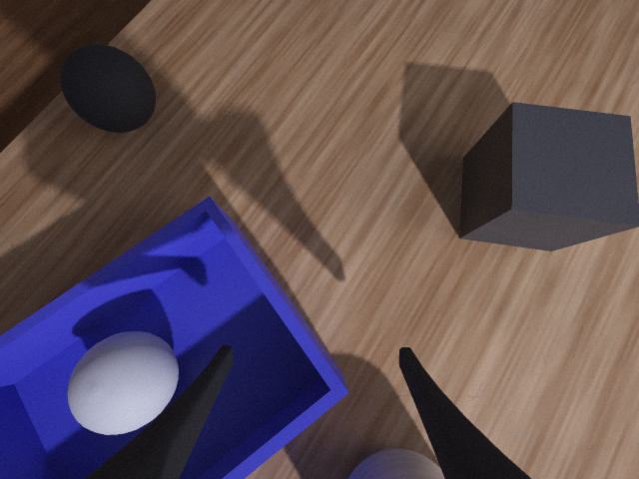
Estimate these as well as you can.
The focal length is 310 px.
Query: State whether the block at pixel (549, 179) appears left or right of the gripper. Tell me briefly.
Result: Right, I think.
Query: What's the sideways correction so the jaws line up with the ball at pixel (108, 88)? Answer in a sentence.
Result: It comes to 10.1 centimetres to the left.
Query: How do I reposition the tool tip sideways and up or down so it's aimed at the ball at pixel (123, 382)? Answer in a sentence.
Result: That's 7.2 centimetres to the left and 0.6 centimetres down.
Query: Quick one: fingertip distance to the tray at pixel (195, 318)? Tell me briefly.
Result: About 7.1 centimetres from the tray at pixel (195, 318).
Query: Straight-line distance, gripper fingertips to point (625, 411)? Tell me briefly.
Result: Around 15.3 centimetres, I'd say.
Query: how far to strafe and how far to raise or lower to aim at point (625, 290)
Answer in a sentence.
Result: It needs 16.0 centimetres to the right and 1.3 centimetres up.
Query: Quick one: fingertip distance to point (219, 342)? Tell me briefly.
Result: Around 5.8 centimetres to point (219, 342).
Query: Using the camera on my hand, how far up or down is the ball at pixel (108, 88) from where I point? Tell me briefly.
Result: A correction of 11.3 centimetres up.
